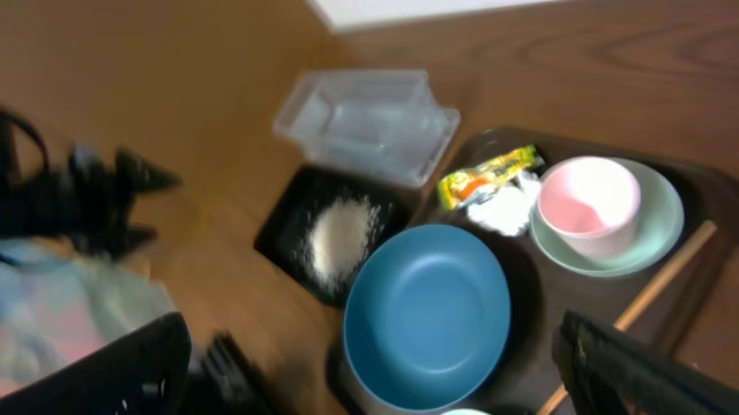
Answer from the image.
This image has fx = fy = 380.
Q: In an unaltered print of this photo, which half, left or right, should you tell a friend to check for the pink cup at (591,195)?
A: right
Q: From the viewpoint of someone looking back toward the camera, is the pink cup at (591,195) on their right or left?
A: left
